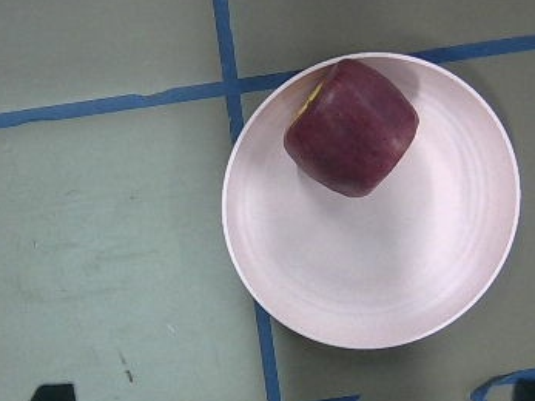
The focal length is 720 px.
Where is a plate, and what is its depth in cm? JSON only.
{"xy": [381, 259], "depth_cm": 50.0}
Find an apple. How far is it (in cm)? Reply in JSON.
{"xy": [353, 127], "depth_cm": 41.0}
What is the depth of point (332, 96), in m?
0.412
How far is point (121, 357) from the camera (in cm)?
51.6
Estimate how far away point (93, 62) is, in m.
0.473
